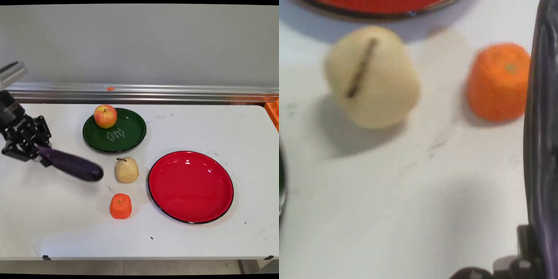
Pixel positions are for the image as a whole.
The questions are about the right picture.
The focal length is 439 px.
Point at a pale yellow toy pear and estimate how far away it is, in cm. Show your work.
Location: (372, 76)
Edges: (352, 32), (392, 126)
Size in the image = sqrt((392 - 352)^2 + (126 - 32)^2) = 102 px
Actual size ≈ 7.9 cm
Depth = focal length * actual size / size in the image = 439 * 7.9 / 102 = 34.0 cm
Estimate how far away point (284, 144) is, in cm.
36.5
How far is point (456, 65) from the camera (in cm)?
41.7
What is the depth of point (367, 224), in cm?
35.2
